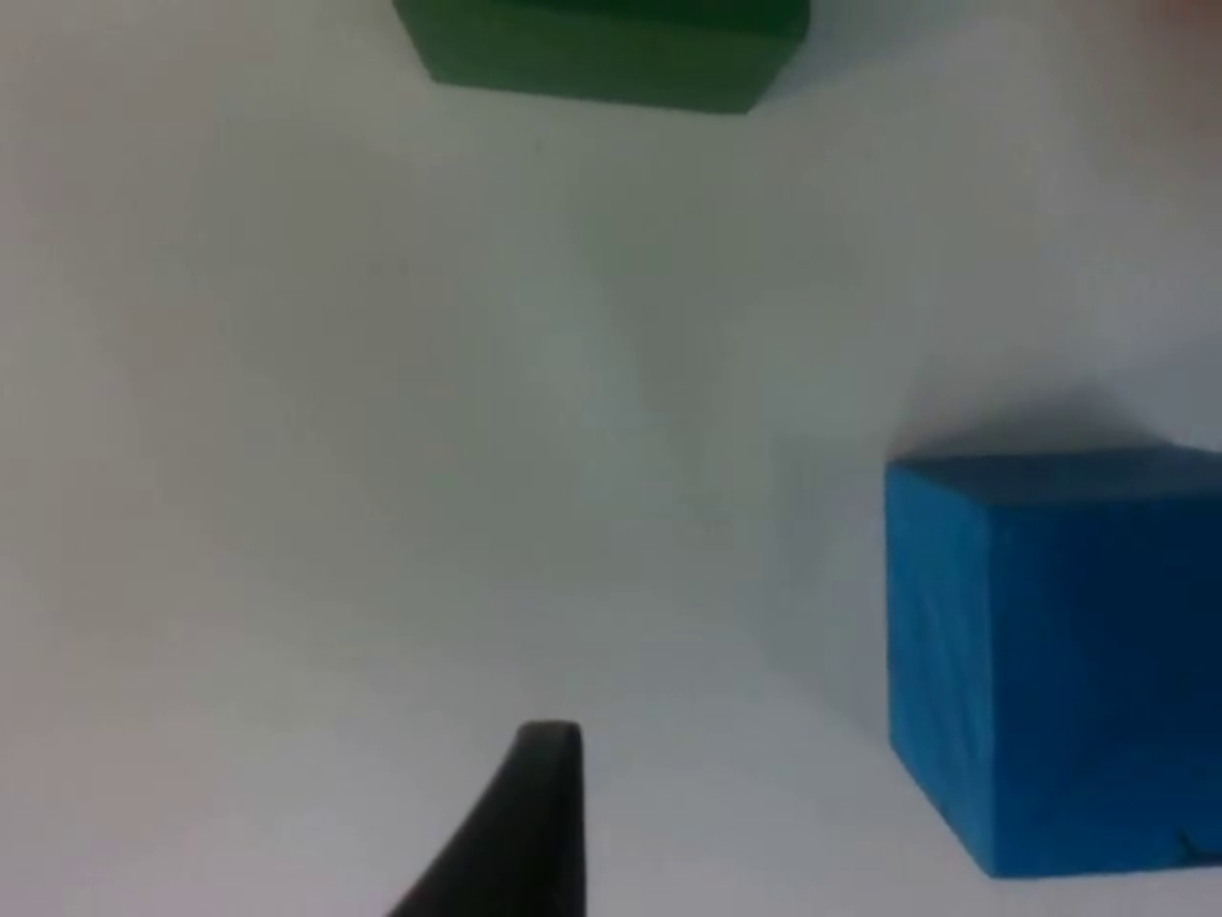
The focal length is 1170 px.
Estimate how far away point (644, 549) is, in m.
0.20
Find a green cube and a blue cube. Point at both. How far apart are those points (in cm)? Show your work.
Green cube: pixel (707, 56), depth ≈ 15.4 cm
Blue cube: pixel (1054, 581), depth ≈ 15.0 cm
Offset in the image plane ≈ 8.1 cm
Depth offset = 15.4 - 15.0 = 0.4 cm
Distance = √(offset in the image plane² + depth offset²) = √(8.1² + 0.4²) = 8.1 cm
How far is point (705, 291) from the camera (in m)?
0.19
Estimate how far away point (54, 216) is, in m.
0.19
